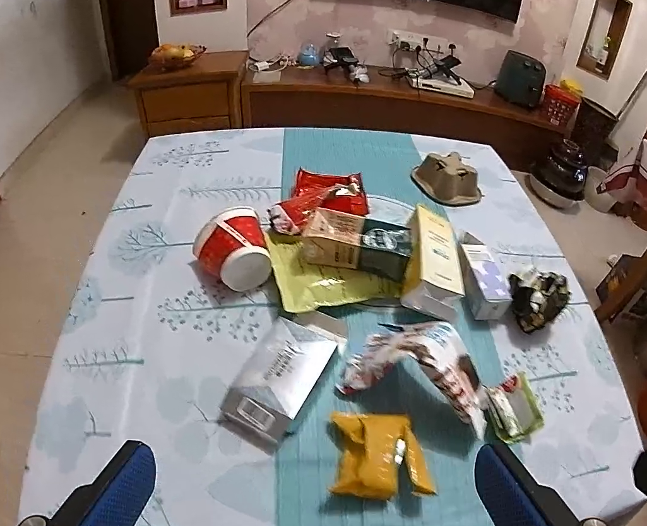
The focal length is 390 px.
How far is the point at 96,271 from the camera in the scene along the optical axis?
0.41 meters

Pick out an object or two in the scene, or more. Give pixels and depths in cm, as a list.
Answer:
- small green wrapper [514, 411]: 31.2 cm
- teal runner [350, 515]: 24.9 cm
- torn white wrapper [441, 348]: 29.2 cm
- flat yellow-green bag [325, 281]: 38.3 cm
- yellow pouch [379, 463]: 25.7 cm
- table [91, 364]: 32.2 cm

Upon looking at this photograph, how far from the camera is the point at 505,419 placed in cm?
29.5

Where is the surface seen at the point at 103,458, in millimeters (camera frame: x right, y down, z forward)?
(-188, 157, 260)

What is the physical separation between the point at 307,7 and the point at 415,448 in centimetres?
204.7

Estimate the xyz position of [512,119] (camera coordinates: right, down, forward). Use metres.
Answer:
(0.971, -0.786, 1.768)

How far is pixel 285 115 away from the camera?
5.711 feet

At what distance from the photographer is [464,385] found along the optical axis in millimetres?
287

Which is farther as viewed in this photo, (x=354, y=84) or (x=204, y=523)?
(x=354, y=84)

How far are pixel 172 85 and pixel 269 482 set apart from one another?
64.54 inches

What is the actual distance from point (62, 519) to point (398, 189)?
54.1 cm

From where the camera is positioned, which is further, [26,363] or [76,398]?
[26,363]

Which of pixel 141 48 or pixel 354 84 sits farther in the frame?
pixel 141 48

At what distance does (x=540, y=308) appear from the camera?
359mm

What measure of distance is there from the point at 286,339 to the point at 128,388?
0.15 meters

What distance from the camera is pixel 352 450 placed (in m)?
0.28

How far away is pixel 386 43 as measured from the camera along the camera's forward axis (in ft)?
6.06

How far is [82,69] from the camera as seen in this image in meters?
2.44
